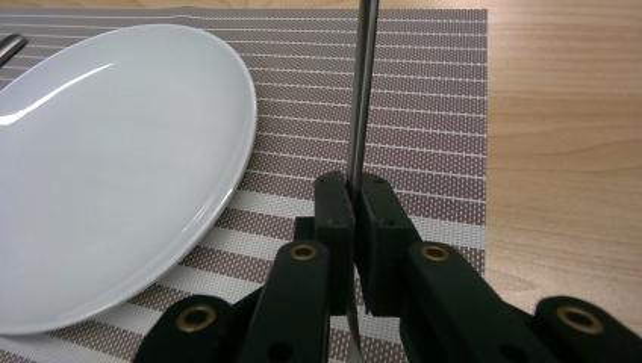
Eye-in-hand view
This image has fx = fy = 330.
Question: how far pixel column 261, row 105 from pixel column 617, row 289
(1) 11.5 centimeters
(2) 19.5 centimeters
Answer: 2

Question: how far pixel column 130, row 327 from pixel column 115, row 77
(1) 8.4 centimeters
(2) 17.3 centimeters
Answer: 2

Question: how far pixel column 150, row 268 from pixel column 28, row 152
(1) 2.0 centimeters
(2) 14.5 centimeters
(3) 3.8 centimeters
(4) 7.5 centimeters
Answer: 2

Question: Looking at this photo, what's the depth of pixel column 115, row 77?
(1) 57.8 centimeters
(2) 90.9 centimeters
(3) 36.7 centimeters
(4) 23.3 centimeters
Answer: 4

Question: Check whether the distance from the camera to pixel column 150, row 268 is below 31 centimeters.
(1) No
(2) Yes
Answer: 2

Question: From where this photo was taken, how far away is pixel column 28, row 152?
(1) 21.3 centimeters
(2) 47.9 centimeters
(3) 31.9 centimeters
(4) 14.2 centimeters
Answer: 1

